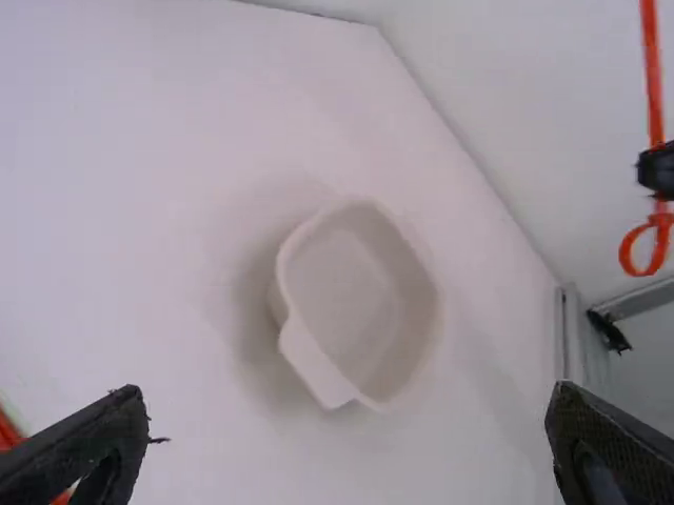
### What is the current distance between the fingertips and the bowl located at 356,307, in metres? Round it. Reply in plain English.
About 0.27 meters from the bowl located at 356,307.

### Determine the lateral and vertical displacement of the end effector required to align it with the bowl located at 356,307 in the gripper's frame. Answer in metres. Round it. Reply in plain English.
Move 0.01 meters right and 0.13 meters down.

